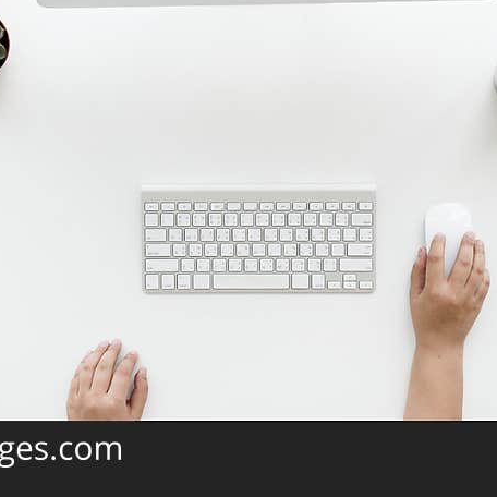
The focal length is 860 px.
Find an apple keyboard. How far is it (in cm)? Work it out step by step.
Pixel: (257, 240)
Edge pixels: (142, 240), (373, 238)
Apparent span = √((373 - 142)² + (240 - 238)²) = 231 px
True span ≈ 29.2 cm
Distance = focal length × true span / apparent span = 860 × 29.2 / 231 = 108.7 cm
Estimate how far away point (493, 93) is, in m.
1.087
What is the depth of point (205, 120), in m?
1.097
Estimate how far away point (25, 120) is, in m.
1.096
